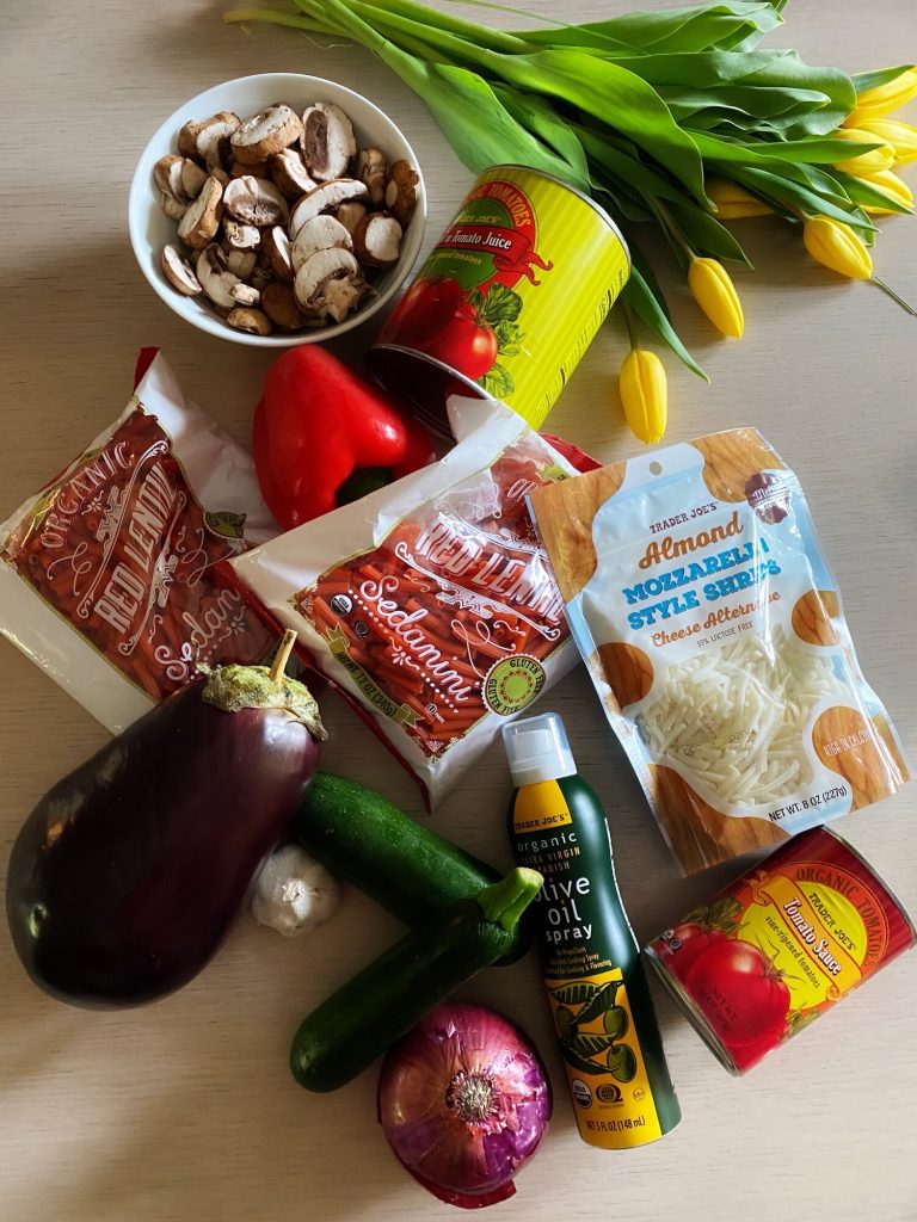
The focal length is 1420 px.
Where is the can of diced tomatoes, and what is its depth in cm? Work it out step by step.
Pixel: (504, 297)
Edge pixels: (413, 405), (592, 199)
Span in pixels = √((592 - 413)² + (405 - 199)²) = 273 px
True span ≈ 13.0 cm
Distance from the camera = focal length × true span / span in pixels = 1420 × 13.0 / 273 = 67.6 cm
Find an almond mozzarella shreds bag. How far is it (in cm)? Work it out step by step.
Pixel: (718, 646)
Edge pixels: (638, 458), (802, 828)
Span in pixels = √((802 - 638)² + (828 - 458)²) = 405 px
True span ≈ 20.1 cm
Distance from the camera = focal length × true span / span in pixels = 1420 × 20.1 / 405 = 70.5 cm
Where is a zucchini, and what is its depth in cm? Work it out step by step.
Pixel: (407, 982)
Edge pixels: (295, 1075), (540, 875)
Span in pixels = √((540 - 295)² + (1075 - 875)²) = 316 px
True span ≈ 14.8 cm
Distance from the camera = focal length × true span / span in pixels = 1420 × 14.8 / 316 = 66.5 cm
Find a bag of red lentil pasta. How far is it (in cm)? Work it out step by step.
Pixel: (430, 597)
Edge pixels: (394, 751), (490, 402)
Span in pixels = √((490 - 394)² + (751 - 402)²) = 362 px
True span ≈ 17.5 cm
Distance from the camera = focal length × true span / span in pixels = 1420 × 17.5 / 362 = 68.6 cm
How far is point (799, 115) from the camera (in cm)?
72.4
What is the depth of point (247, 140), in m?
0.689
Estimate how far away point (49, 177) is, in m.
0.758
